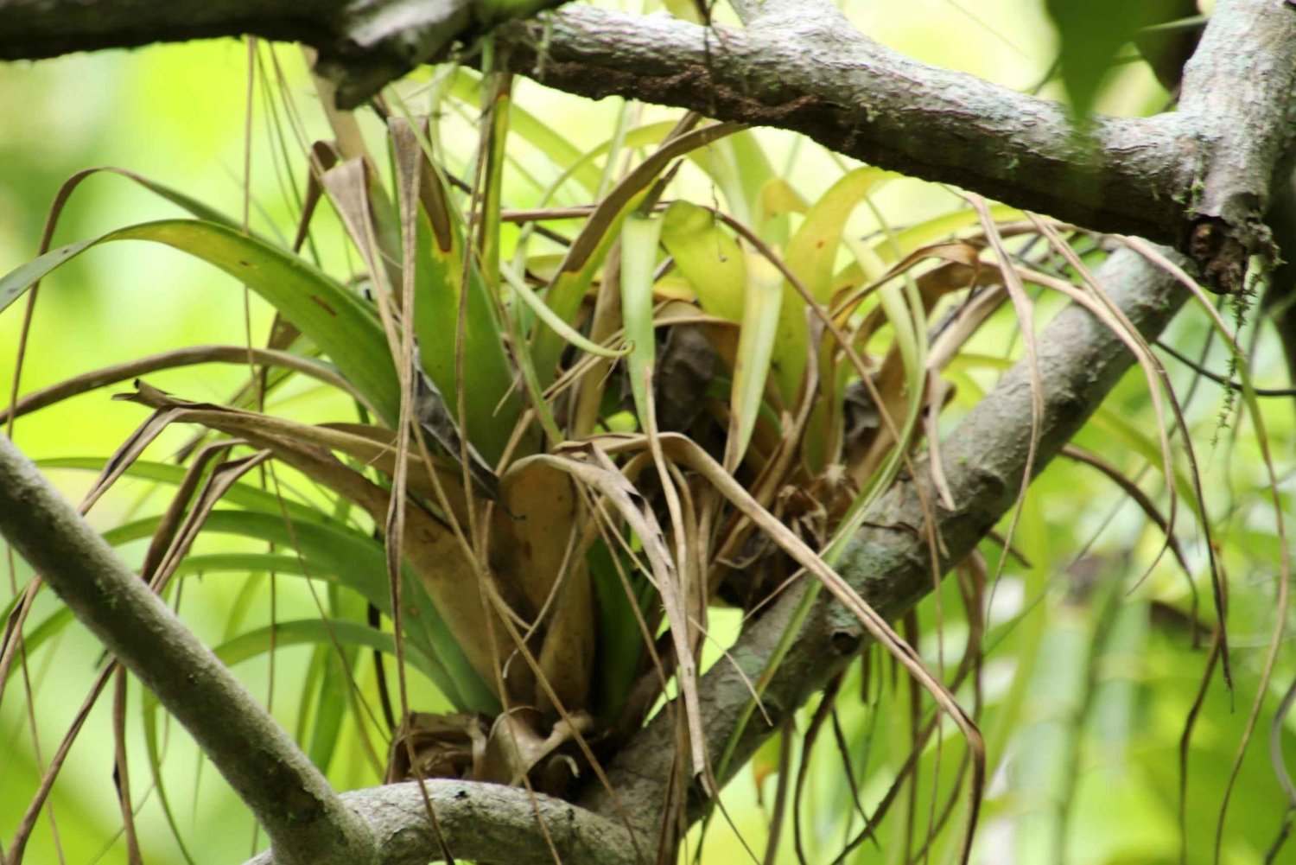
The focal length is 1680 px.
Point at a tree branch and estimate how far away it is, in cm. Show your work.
Position in the image: (906, 551)
Opposite edges: (595, 810), (1171, 282)
Size in pixels = √((1171 - 595)² + (810 - 282)²) = 781 px
True size ≈ 54.0 cm
Distance = focal length · true size / size in pixels = 1680 · 54.0 / 781 = 116.2 cm
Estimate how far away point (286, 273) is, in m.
1.02
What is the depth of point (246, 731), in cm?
81.9
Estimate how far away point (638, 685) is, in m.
1.14
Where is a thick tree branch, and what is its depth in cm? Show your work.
Position in the image: (873, 111)
Opposite edges: (505, 28), (1184, 188)
Size in pixels = √((1184 - 505)² + (188 - 28)²) = 698 px
True size ≈ 35.4 cm
Distance = focal length · true size / size in pixels = 1680 · 35.4 / 698 = 85.2 cm
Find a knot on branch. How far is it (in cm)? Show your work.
Position in the image: (1226, 251)
Opposite edges: (1197, 264), (1269, 236)
Size in pixels = √((1269 - 1197)² + (264 - 236)²) = 77 px
True size ≈ 4.1 cm
Distance = focal length · true size / size in pixels = 1680 · 4.1 / 77 = 89.5 cm
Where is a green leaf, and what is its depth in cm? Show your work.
Position in the image: (352, 575)
Opposite edges: (135, 520), (497, 699)
Size in pixels = √((497 - 135)² + (699 - 520)²) = 404 px
True size ≈ 27.4 cm
Distance = focal length · true size / size in pixels = 1680 · 27.4 / 404 = 113.9 cm
